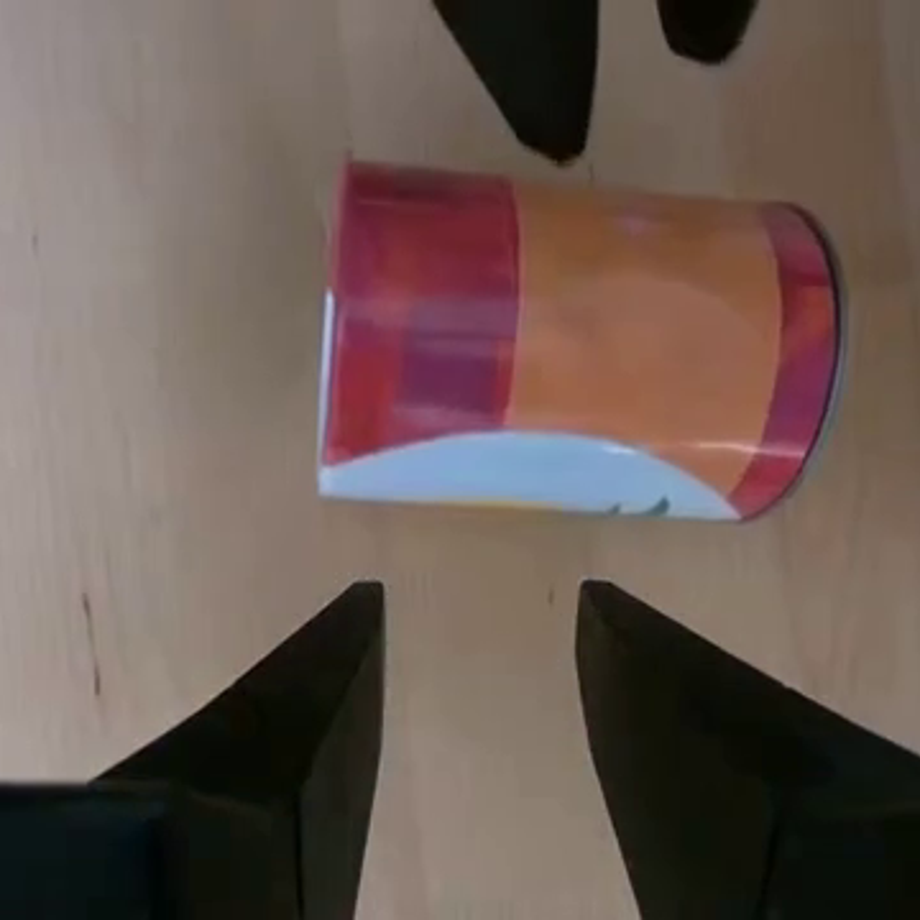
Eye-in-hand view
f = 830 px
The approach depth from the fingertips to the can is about 4 cm.
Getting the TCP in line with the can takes 2 cm right and 3 cm up.
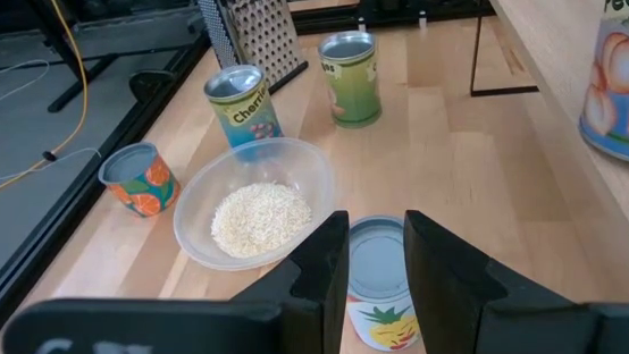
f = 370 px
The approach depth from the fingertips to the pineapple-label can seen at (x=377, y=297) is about 9 cm.
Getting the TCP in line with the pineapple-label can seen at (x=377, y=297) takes 1 cm right and 10 cm down.
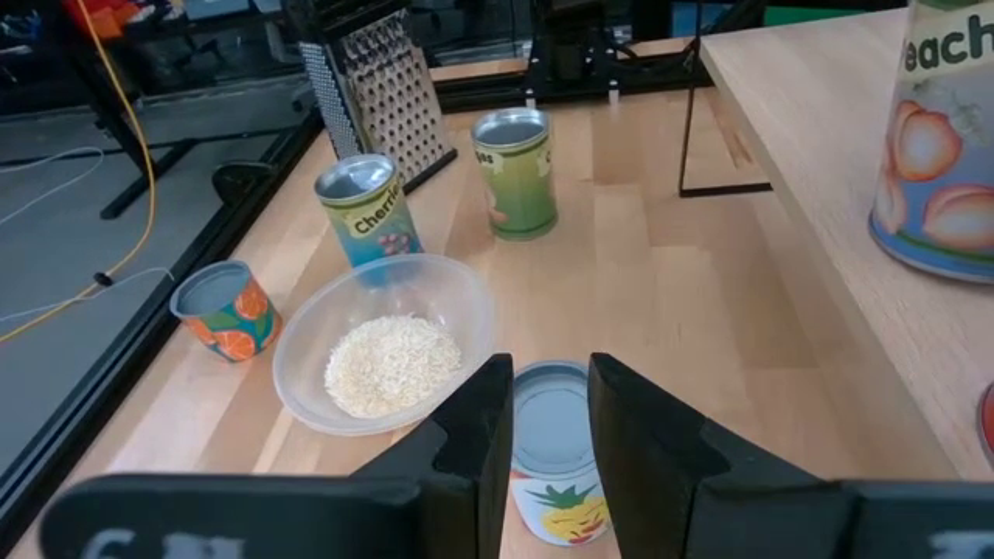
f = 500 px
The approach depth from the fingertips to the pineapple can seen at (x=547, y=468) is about 9 cm.
